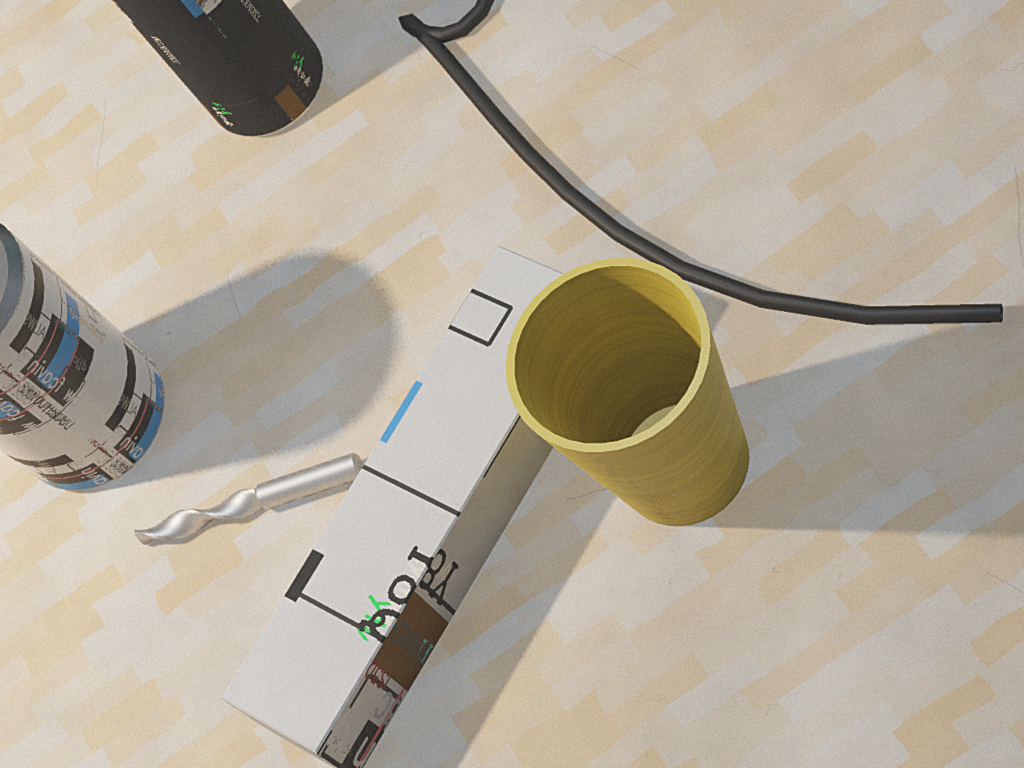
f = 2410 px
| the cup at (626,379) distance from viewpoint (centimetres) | 87 |
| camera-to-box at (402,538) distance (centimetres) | 86 |
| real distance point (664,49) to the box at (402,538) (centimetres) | 23 |
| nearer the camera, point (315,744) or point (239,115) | point (315,744) |
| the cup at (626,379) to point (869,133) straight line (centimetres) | 14 |
